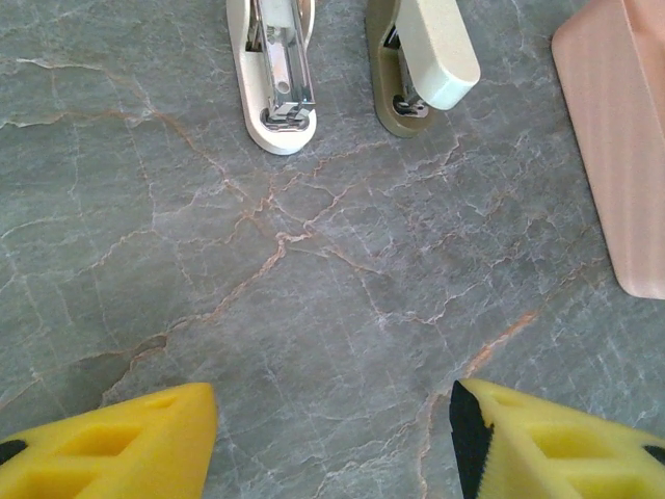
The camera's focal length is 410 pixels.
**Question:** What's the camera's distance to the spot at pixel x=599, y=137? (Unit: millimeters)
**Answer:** Approximately 234 mm

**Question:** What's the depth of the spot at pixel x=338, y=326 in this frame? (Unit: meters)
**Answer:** Approximately 0.163 m

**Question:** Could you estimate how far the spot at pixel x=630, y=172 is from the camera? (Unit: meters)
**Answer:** Approximately 0.221 m

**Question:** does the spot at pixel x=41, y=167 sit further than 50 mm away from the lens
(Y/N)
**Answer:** Y

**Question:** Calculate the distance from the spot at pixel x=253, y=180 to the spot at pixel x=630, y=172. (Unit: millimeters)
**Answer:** Approximately 204 mm

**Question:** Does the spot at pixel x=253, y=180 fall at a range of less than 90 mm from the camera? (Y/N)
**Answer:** N

